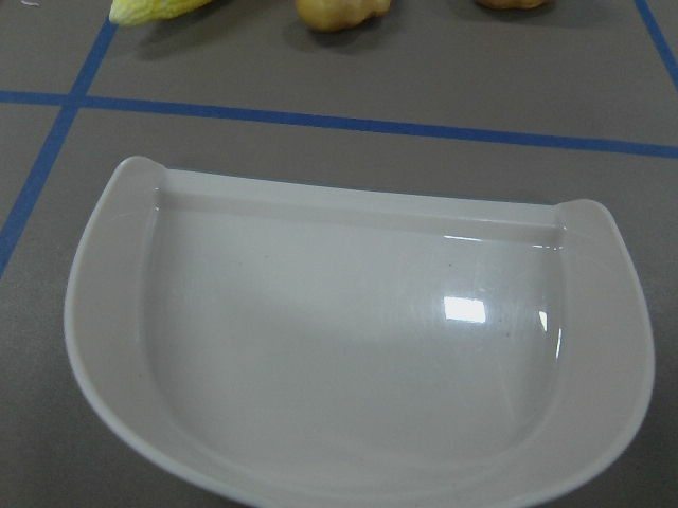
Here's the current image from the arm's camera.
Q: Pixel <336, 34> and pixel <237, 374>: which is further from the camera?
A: pixel <336, 34>
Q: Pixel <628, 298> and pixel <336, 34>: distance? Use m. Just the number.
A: 0.251
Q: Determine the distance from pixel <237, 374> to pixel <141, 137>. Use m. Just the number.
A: 0.153
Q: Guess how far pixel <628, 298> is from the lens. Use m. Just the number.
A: 0.209
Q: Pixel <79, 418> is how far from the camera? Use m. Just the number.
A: 0.199
